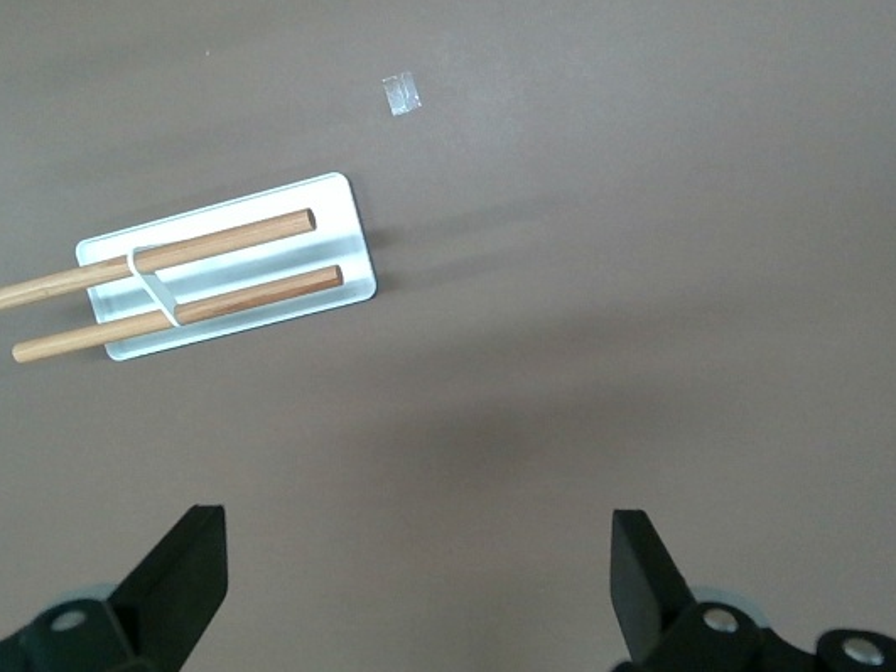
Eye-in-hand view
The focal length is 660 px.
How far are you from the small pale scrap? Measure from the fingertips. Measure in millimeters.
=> It's 409 millimetres.
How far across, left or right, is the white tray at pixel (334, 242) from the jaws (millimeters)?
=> 93 millimetres left, more or less.
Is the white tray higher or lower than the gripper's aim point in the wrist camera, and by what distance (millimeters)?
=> Moving 56 millimetres up aligns it.
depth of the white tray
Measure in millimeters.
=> Approximately 529 millimetres.
